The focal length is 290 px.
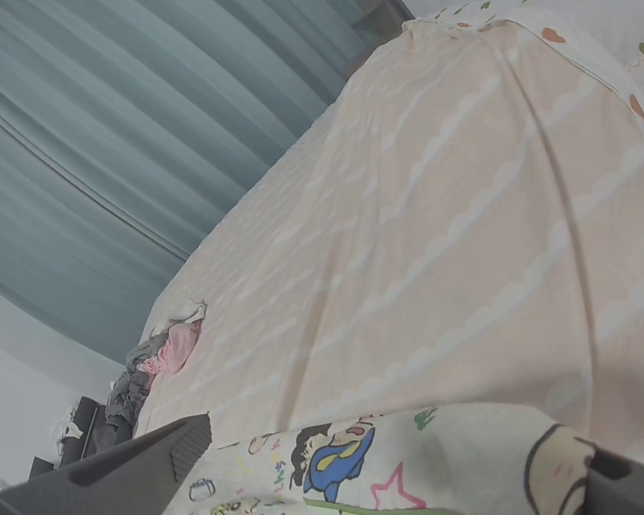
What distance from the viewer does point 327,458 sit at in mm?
121

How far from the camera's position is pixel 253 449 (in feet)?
0.777

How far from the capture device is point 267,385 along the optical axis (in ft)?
1.173

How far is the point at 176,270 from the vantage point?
1.816 metres

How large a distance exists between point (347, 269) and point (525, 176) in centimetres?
22.3

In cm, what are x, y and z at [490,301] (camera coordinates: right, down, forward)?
(12.4, 3.1, 19.1)

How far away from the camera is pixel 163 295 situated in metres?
1.496

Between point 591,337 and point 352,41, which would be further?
point 352,41

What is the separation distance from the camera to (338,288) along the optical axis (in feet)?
1.155

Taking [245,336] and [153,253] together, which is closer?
[245,336]

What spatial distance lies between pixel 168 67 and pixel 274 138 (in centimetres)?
62.5

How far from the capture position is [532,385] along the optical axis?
5.54 inches

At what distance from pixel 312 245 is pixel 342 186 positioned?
0.108m

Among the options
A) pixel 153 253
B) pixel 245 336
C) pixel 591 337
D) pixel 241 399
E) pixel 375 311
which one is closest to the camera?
pixel 591 337

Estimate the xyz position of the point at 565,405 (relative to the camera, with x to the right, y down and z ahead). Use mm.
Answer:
(139, 84, 119)

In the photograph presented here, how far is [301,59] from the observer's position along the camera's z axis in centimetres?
123.7

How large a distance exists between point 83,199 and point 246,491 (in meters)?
1.913

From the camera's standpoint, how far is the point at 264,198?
0.958 meters

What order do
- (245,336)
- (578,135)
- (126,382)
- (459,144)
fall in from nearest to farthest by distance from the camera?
1. (578,135)
2. (459,144)
3. (245,336)
4. (126,382)

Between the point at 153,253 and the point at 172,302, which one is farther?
the point at 153,253

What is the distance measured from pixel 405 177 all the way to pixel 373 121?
16.3cm

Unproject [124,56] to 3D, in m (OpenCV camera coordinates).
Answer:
(-0.944, -0.957, 1.055)

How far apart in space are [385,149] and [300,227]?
0.850 feet
